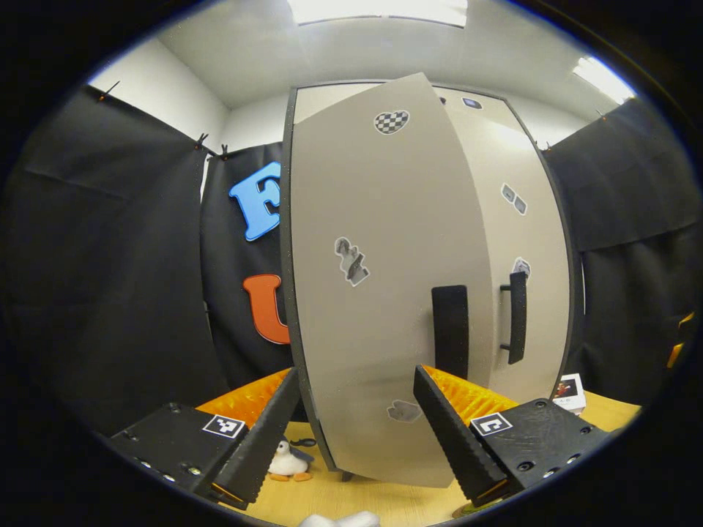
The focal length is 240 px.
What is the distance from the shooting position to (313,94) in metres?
0.374

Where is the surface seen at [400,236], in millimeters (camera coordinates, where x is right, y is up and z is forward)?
(55, 35, 254)

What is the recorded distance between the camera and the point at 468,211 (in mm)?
219

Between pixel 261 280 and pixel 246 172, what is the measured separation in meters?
0.577

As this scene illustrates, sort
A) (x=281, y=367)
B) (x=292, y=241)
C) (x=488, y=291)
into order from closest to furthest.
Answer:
(x=488, y=291), (x=292, y=241), (x=281, y=367)

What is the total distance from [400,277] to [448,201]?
108 millimetres

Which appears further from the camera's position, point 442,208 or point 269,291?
point 269,291

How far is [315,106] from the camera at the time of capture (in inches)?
14.35

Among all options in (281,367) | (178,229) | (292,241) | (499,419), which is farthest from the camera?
(281,367)

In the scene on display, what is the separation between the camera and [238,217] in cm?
92.2

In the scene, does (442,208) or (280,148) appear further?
(280,148)

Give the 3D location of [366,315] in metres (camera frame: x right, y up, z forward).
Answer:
(0.018, -0.069, 0.271)

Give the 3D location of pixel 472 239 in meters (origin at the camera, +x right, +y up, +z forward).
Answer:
(0.124, 0.028, 0.216)

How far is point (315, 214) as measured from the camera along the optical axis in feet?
1.022

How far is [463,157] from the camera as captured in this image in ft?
0.722

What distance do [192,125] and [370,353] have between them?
1869mm

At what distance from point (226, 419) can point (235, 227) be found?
39.10 inches

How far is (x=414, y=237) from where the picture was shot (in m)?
0.246

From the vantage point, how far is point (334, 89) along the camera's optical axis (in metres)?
0.375

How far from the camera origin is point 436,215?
0.235 m

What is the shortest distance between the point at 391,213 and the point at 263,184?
2.825 feet

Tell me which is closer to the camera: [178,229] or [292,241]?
[292,241]

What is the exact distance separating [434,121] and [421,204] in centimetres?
13.5
